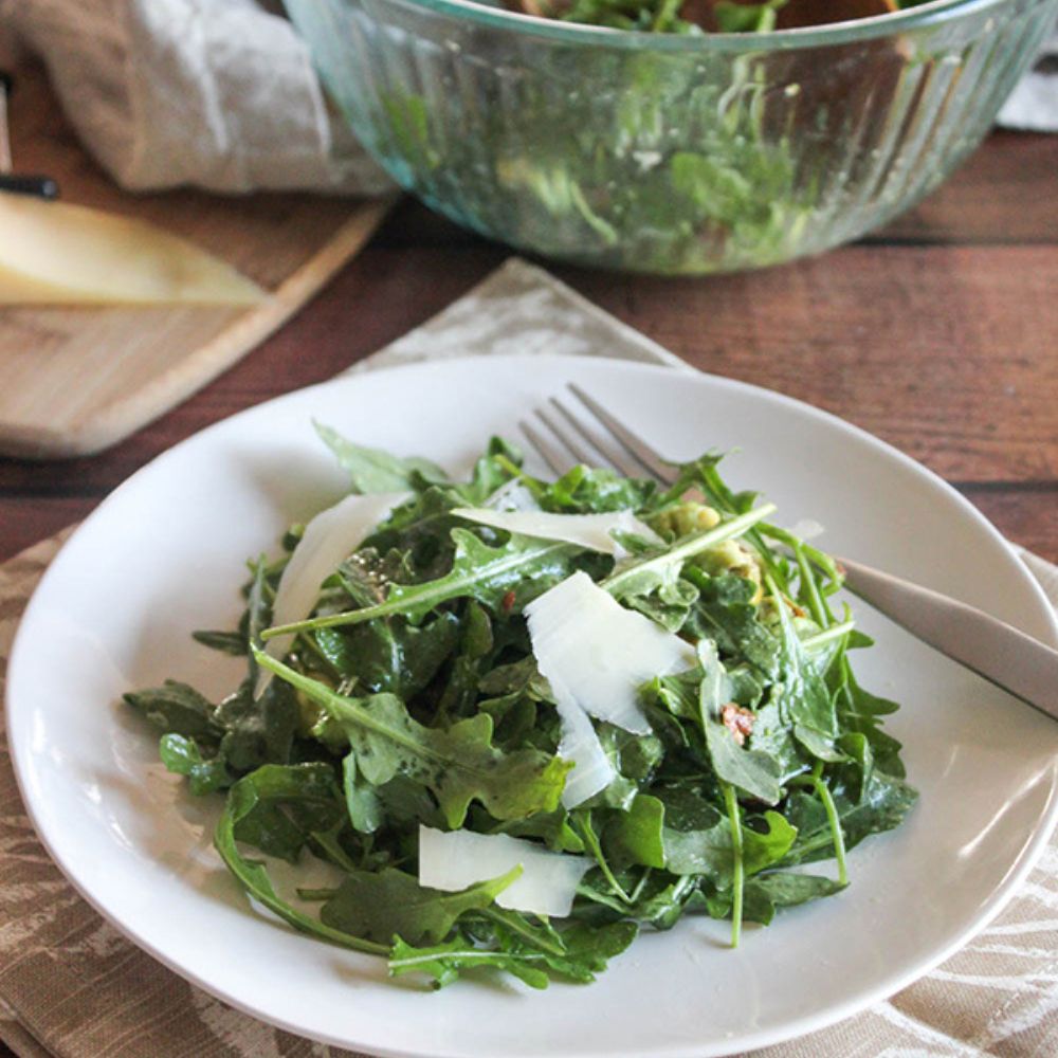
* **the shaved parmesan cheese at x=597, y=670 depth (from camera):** 47 centimeters
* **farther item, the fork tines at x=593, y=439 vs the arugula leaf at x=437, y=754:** the fork tines
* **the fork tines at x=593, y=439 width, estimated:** 2 centimeters
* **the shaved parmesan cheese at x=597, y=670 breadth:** 3 centimeters
